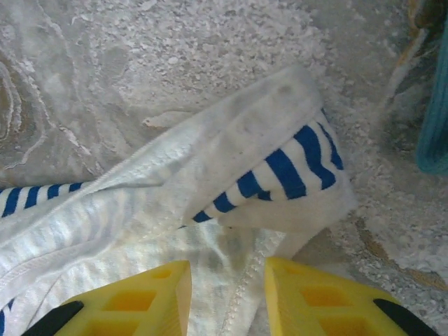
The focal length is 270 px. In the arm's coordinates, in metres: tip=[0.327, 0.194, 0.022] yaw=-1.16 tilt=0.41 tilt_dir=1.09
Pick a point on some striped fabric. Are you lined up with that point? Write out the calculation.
Striped fabric: at (302, 168)
Where the gripper would land: (231, 265)
Error right in the image ≈ 0.024 m
Error up in the image ≈ 0.037 m
Image right, in the arm's axes = (cos(yaw), sin(yaw)) = (cos(-1.16), sin(-1.16)) = (0.399, -0.917)
Image up, in the arm's axes = (-sin(yaw), cos(yaw)) = (0.917, 0.399)
Move = error right · image right + error up · image up = 0.024 · (0.399, -0.917) + 0.037 · (0.917, 0.399) = (0.044, -0.007) m
Goal = tip + move = (0.327, 0.194) + (0.044, -0.007) = (0.371, 0.187) m
Length of the move = √(0.044² + (-0.007)²) = 0.045 m
Lined up (within 0.02 m)? 0.045 ≥ 0.02, so no
